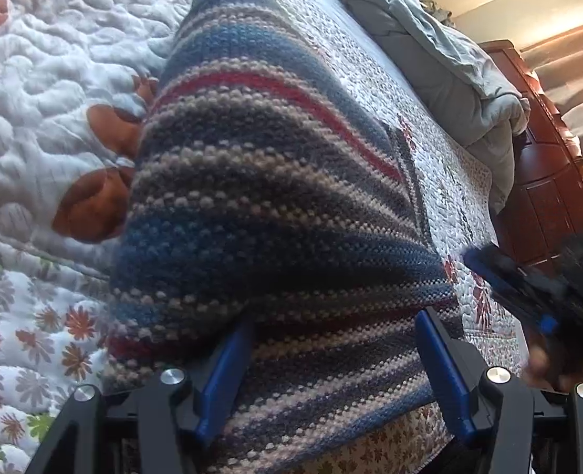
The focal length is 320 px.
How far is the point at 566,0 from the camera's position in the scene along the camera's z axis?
111.6cm

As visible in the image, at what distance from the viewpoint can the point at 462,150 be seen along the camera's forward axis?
38.74 inches

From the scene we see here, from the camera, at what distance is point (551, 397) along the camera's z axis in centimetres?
6.1

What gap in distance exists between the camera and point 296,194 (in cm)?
12.1

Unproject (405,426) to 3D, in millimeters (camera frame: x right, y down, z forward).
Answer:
(97, 173, 242)

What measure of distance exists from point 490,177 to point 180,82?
1235 millimetres

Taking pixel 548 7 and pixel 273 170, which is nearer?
pixel 273 170

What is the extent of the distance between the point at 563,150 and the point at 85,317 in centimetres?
172.5

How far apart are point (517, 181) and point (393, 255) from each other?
1397 mm

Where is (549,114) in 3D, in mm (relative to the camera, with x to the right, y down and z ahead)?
(1281, -625, 1155)

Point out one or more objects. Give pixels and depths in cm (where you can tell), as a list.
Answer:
- striped knit sweater (272,197): 11.4 cm
- flowered quilt (20,82)
- grey duvet (440,55): 82.1 cm
- dark wooden cabinet (561,197): 104.1 cm

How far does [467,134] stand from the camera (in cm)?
95.5

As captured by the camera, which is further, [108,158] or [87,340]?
[108,158]

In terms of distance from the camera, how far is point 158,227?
9.8cm

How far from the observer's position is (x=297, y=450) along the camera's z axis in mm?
104

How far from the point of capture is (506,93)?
963 millimetres

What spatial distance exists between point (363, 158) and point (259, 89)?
0.083m

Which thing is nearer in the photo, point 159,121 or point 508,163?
point 159,121
